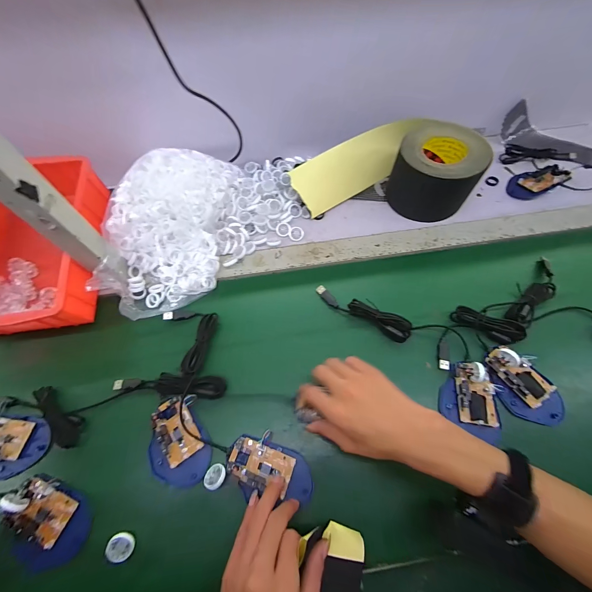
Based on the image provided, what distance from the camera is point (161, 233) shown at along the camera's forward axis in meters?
0.510

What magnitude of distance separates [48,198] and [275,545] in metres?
0.463

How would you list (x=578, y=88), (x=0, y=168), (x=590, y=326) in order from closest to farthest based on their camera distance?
1. (x=0, y=168)
2. (x=590, y=326)
3. (x=578, y=88)

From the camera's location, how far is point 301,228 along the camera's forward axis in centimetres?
53.6

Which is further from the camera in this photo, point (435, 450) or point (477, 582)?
point (477, 582)

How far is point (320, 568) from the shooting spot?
270mm

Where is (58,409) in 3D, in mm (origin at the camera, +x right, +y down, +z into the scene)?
(-330, 158, 382)

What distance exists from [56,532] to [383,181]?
752mm

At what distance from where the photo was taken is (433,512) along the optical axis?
0.283m

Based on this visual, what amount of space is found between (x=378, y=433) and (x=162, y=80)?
732 mm

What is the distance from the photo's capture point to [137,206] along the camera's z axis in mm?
484

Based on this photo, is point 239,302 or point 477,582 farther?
point 239,302

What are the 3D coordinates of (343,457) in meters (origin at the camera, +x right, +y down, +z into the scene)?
(0.059, 0.201, 0.341)

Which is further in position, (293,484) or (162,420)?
(162,420)

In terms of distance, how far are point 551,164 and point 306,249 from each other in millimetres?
550

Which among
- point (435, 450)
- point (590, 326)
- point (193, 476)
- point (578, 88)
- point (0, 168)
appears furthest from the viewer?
point (578, 88)

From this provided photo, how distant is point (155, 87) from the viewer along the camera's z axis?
0.558 m

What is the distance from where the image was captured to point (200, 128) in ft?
2.108

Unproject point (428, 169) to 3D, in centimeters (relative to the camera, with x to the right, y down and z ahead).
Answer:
(22.7, -21.6, 47.0)

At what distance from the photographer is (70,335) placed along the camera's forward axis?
458 mm

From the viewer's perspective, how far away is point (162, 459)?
14.02 inches

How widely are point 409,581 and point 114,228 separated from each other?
612 millimetres

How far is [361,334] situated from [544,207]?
48.0 centimetres
